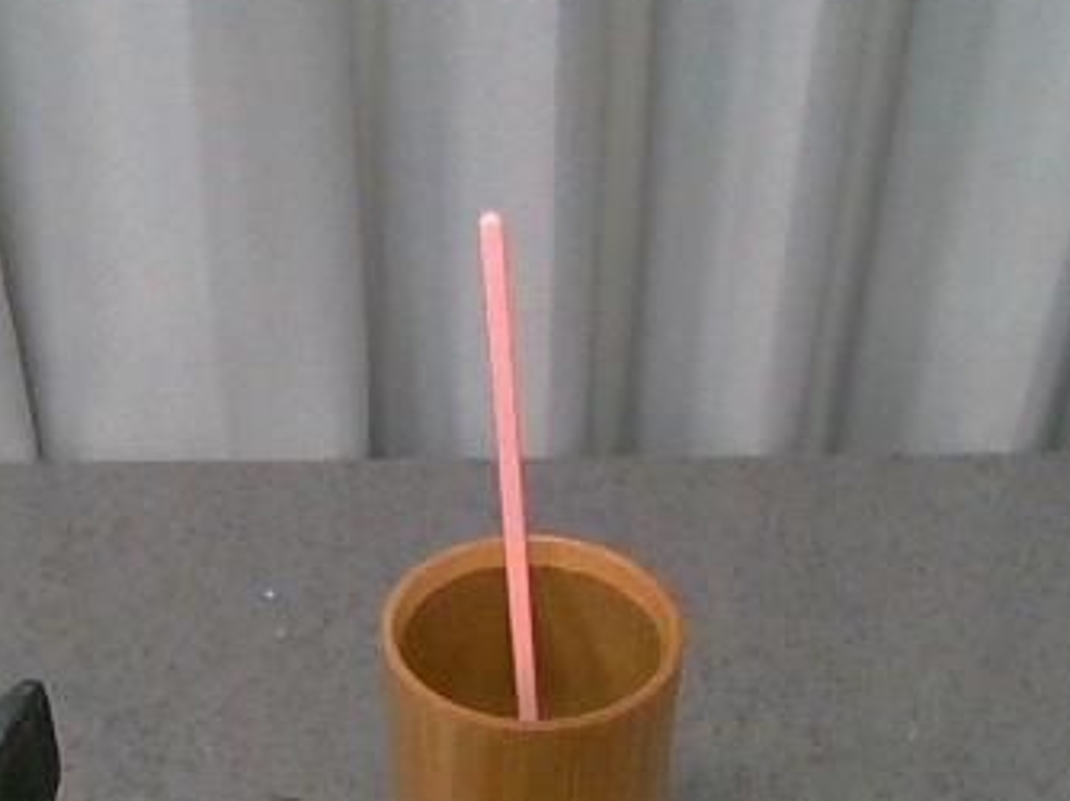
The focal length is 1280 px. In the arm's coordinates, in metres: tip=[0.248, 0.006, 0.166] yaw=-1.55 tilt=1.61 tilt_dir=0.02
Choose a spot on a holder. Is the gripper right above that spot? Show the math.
Holder: at (533, 780)
Going straight down, the gripper lands: below the picture
Gap right in the picture ≈ 0.009 m
Gap up in the picture ≈ 0.170 m
Picture right, in the arm's axes = (cos(yaw), sin(yaw)) = (cos(-1.55), sin(-1.55)) = (0.021, -1.000)
Picture up, in the arm's axes = (-sin(yaw), cos(yaw)) = (1.000, 0.021)
Move = gap right · picture right + gap up · picture up = 0.009 · (0.021, -1.000) + 0.170 · (1.000, 0.021) = (0.170, -0.005) m
Goal = tip + move = (0.248, 0.006) + (0.170, -0.005) = (0.418, 0.001) m
Distance to move = √(0.170² + (-0.005)²) = 0.170 m
Lined up (within 0.02 m)? 0.170 ≥ 0.02, so no
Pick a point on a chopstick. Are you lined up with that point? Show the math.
Chopstick: at (507, 450)
Going straight down, the gripper lands: below the picture
Gap right in the picture ≈ 0.005 m
Gap up in the picture ≈ 0.253 m
Picture right, in the arm's axes = (cos(yaw), sin(yaw)) = (cos(-1.55), sin(-1.55)) = (0.021, -1.000)
Picture up, in the arm's axes = (-sin(yaw), cos(yaw)) = (1.000, 0.021)
Move = gap right · picture right + gap up · picture up = 0.005 · (0.021, -1.000) + 0.253 · (1.000, 0.021) = (0.253, 0.000) m
Goal = tip + move = (0.248, 0.006) + (0.253, 0.000) = (0.501, 0.006) m
Distance to move = √(0.253² + 0.000²) = 0.253 m
Lined up (within 0.02 m)? 0.253 ≥ 0.02, so no
